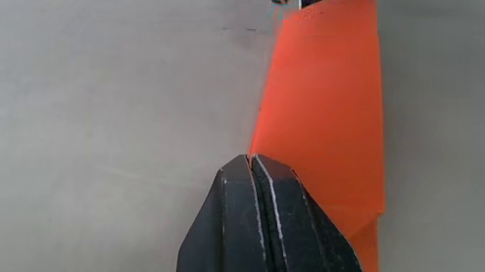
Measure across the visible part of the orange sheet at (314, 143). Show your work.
Physical size ≈ 3.6 cm
Endpoints: (252, 145), (382, 142)
Size in the image = sqrt((382 - 252)^2 + (145 - 142)^2) = 130 px
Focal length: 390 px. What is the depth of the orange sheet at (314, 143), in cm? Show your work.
Depth = focal length * physical size / size in the image = 390 * 3.6 / 130 = 10.8 cm
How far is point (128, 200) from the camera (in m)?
0.120
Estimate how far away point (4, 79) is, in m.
0.152
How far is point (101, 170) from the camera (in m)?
0.126
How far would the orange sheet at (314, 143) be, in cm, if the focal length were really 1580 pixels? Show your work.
Depth = focal length * physical size / size in the image = 1580 * 3.6 / 130 = 43.8 cm
